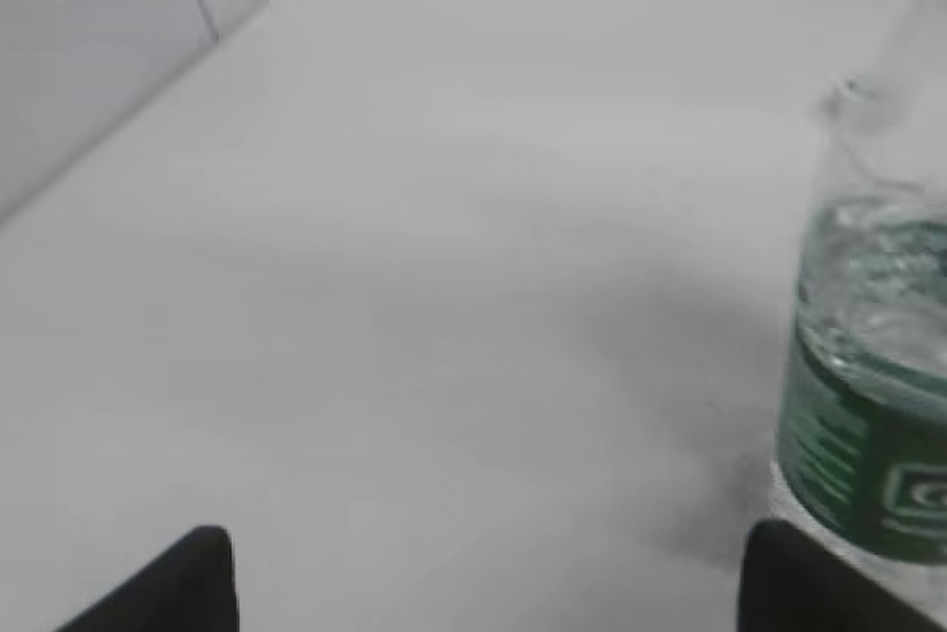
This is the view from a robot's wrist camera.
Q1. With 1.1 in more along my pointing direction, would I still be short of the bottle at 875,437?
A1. yes

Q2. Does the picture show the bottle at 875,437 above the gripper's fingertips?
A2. yes

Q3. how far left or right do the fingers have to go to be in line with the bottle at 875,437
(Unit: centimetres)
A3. 8.3 right

